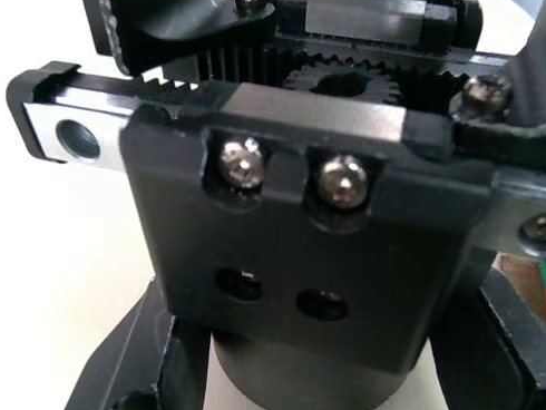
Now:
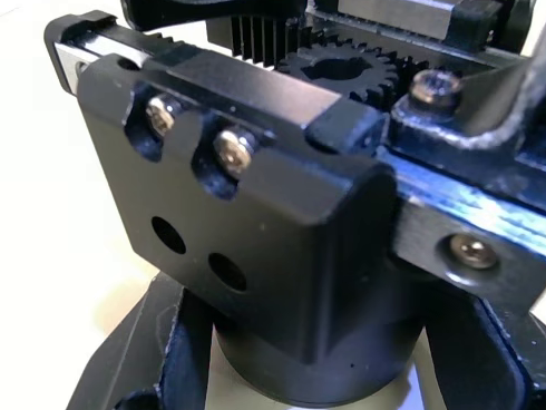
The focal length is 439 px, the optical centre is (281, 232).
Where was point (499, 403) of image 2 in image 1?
on the gripper
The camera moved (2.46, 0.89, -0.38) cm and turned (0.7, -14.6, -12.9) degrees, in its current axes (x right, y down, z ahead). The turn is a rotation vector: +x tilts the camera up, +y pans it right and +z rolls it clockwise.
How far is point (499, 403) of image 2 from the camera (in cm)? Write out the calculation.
In image 1: it moves with the camera, so can't triangulate
Estimated depth ≈ 6.3 cm
